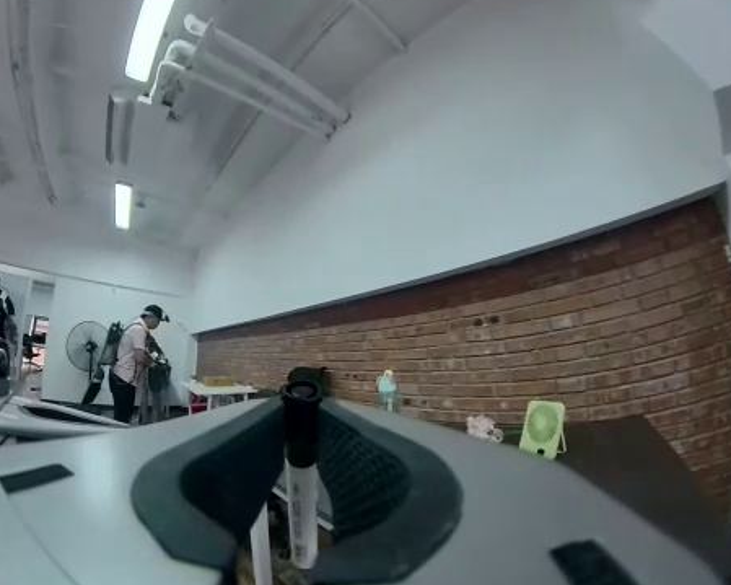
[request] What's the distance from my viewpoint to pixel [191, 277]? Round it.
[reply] 402 cm.
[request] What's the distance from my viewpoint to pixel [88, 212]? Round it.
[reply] 256 cm.
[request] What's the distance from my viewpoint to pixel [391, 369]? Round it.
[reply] 137 cm.
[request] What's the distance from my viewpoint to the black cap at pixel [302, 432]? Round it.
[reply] 10 cm.
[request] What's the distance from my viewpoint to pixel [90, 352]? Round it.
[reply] 233 cm.
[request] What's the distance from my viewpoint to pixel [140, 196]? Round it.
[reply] 224 cm.
